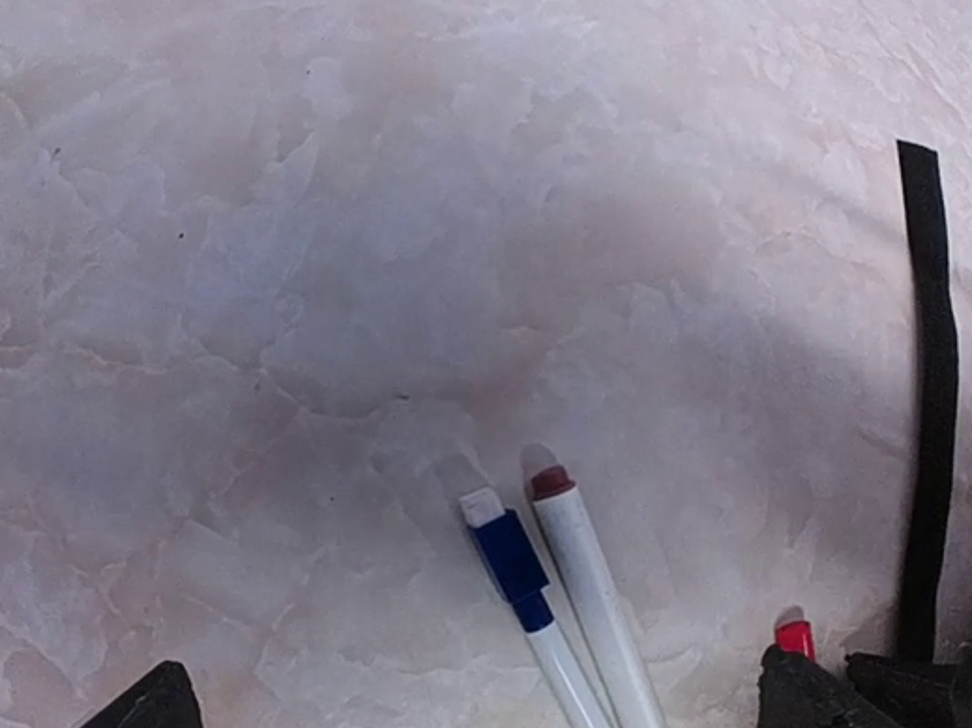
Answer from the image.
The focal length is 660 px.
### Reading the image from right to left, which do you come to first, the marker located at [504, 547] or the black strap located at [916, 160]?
the black strap

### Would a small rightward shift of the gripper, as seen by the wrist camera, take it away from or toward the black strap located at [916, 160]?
toward

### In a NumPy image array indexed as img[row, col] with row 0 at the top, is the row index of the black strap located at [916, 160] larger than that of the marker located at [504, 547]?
no

